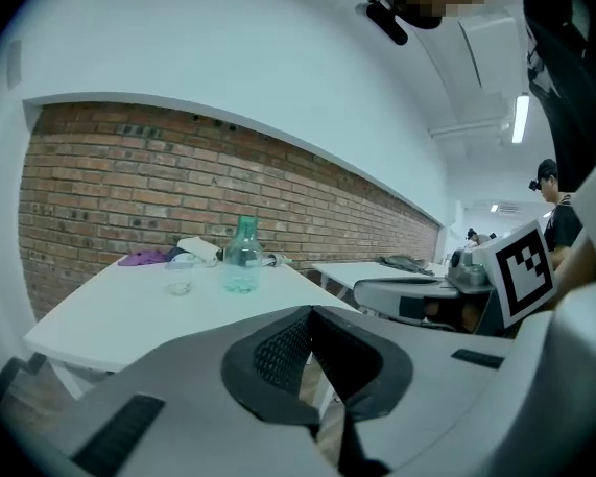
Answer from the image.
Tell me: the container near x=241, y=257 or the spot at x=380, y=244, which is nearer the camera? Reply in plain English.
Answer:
Between the container near x=241, y=257 and the spot at x=380, y=244, the one that comes first in depth is the container near x=241, y=257.
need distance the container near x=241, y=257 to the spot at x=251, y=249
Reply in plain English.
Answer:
Taking depth into account, the container near x=241, y=257 and the spot at x=251, y=249 are 3.6 cm apart.
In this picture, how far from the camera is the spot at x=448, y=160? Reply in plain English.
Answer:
The spot at x=448, y=160 has a depth from the camera of 247.7 cm.
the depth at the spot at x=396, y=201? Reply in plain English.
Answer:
The z-distance from the camera to the spot at x=396, y=201 is 154.9 cm.
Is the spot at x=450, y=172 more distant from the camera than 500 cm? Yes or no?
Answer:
No.
